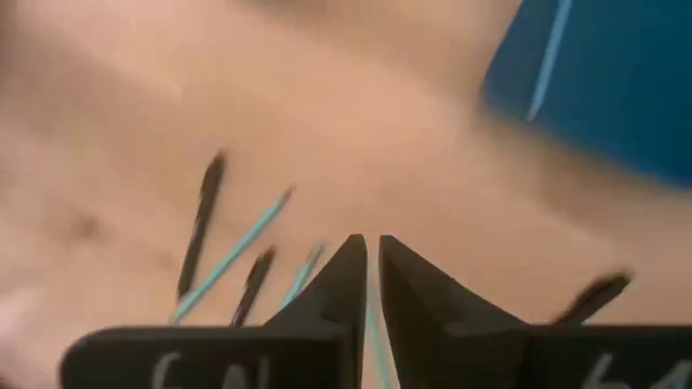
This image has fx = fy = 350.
> How far away from the viewer does the blue bin at column 606, row 88 sit? Use millimeters. No need to be exact. Format: JSON
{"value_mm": 250}
> How long would a straight line from the spot at column 189, row 197 to the teal pencil at column 548, row 54 be? Use millimeters. No need to be exact. Format: JSON
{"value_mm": 318}
> How much farther away does the spot at column 189, row 197 sit than the teal pencil at column 548, row 54? Use millimeters. No need to be exact. Format: JSON
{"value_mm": 71}
> From the spot at column 620, row 193, how far is the blue bin at column 606, row 88? Use millimeters. No need to be exact. Format: JSON
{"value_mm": 78}
> How much more depth does the spot at column 108, row 294 have than the spot at column 171, row 18? Use millimeters. No need to be exact. Format: JSON
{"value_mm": 48}
